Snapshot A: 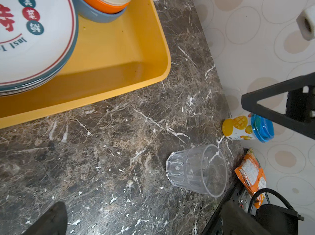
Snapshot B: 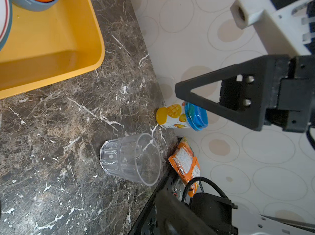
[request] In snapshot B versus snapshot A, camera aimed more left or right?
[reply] right
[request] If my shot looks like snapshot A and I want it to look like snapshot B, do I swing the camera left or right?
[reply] right
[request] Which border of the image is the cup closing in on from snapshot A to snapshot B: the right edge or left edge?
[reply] left edge
